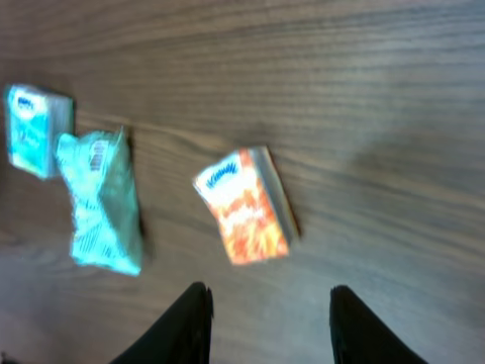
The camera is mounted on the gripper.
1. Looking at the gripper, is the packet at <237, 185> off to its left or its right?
left
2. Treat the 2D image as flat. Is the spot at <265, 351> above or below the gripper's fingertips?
Below.
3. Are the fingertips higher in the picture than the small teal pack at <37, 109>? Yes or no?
No.
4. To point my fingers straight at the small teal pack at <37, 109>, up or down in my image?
up
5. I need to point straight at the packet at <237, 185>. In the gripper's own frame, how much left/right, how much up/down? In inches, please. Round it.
1 left / 1 down
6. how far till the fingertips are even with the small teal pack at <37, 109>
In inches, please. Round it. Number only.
8
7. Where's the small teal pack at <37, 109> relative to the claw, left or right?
left
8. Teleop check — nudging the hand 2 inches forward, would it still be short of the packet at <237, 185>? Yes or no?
Yes.
